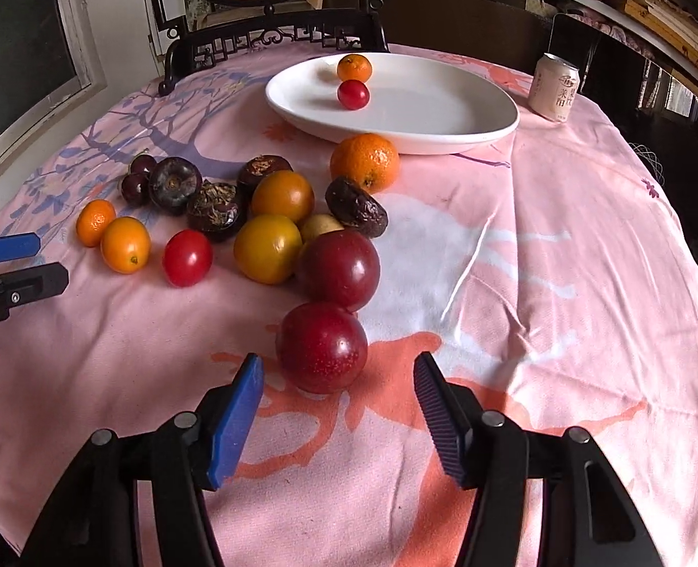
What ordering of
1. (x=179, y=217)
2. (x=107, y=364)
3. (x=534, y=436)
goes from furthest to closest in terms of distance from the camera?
(x=179, y=217)
(x=107, y=364)
(x=534, y=436)

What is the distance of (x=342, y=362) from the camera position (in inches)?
4.36

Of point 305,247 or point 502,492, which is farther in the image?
point 305,247

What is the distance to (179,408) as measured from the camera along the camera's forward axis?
0.123 metres

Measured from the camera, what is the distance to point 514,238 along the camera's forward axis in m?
0.183

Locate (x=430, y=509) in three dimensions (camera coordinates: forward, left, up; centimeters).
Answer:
(9.9, -3.4, -9.1)

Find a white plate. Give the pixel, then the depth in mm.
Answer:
(446, 117), 274 mm

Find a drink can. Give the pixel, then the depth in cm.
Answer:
[557, 87], 27.3 cm

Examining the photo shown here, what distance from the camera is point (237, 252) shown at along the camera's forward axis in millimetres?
154

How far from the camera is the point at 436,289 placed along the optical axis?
162mm

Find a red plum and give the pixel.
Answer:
[321, 347]

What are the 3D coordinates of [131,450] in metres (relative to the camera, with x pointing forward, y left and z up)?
(0.062, 0.060, -0.047)

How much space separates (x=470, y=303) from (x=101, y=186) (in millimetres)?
340

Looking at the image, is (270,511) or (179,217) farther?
(179,217)

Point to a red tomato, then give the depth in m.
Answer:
[353, 94], 0.254 m

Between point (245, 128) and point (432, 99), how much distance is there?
207mm

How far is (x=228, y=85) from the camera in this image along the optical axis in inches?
13.84

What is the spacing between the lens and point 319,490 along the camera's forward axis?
10.6 cm

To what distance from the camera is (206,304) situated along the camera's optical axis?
157 mm

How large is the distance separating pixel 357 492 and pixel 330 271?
95mm

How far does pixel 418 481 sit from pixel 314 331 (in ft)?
0.251
